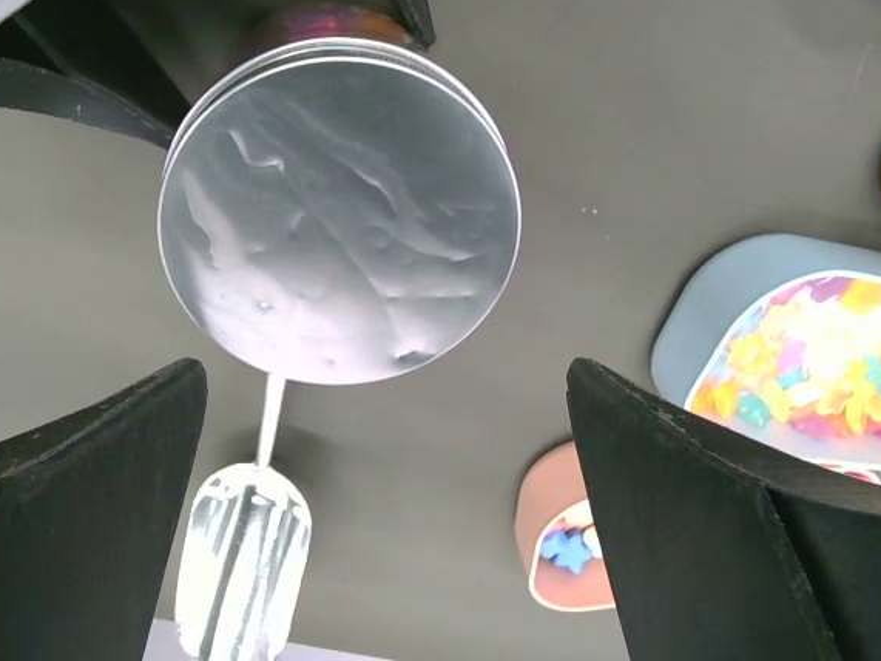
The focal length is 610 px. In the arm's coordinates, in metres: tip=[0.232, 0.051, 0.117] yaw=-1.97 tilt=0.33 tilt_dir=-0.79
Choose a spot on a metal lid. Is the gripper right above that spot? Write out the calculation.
Metal lid: at (340, 198)
Spot straight below the gripper: (381, 363)
Error right in the image ≈ -0.008 m
Error up in the image ≈ 0.045 m
Image right, in the arm's axes = (cos(yaw), sin(yaw)) = (cos(-1.97), sin(-1.97)) = (-0.389, -0.921)
Image up, in the arm's axes = (-sin(yaw), cos(yaw)) = (0.921, -0.389)
Move = error right × image right + error up × image up = -0.008 × (-0.389, -0.921) + 0.045 × (0.921, -0.389) = (0.045, -0.010) m
Target = tip + move = (0.232, 0.051) + (0.045, -0.010) = (0.277, 0.041) m
Distance to move = √(0.045² + (-0.010)²) = 0.046 m
Lined up (within 0.02 m)? 0.046 ≥ 0.02, so no
